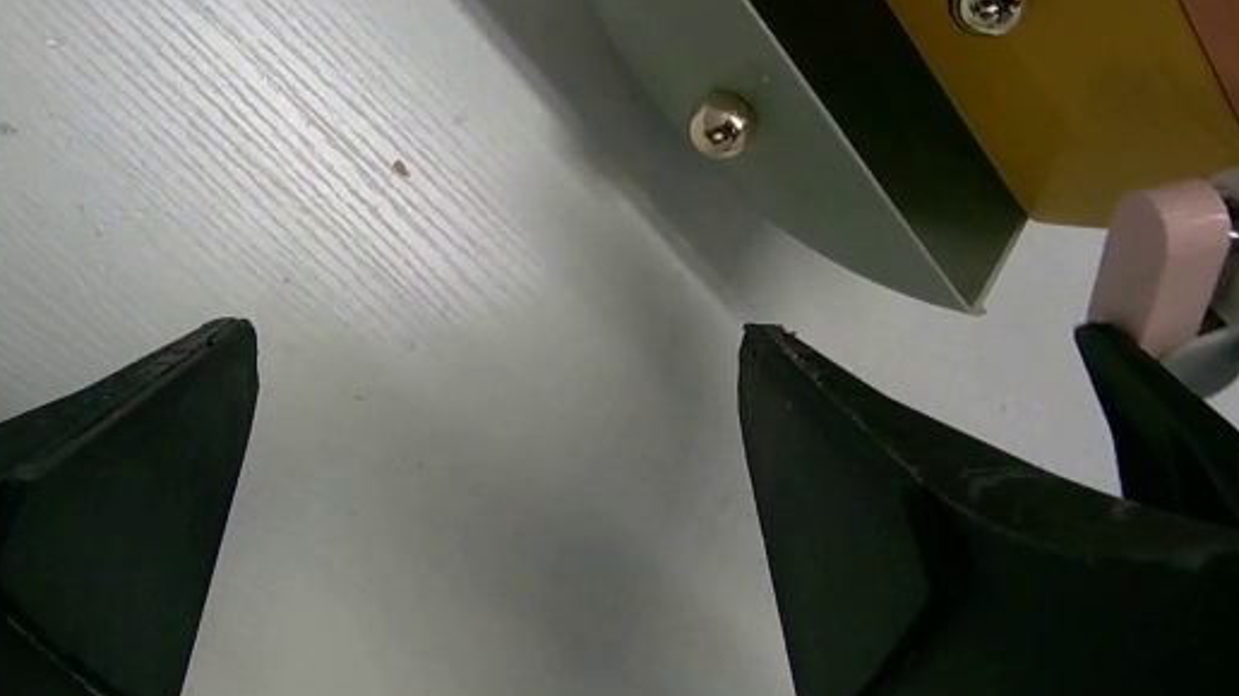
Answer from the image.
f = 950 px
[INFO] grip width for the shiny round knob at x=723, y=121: 2.1 centimeters
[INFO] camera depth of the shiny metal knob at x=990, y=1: 26.0 centimeters
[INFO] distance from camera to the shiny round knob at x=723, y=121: 31.2 centimeters
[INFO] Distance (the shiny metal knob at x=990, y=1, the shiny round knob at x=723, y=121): 8.7 centimeters
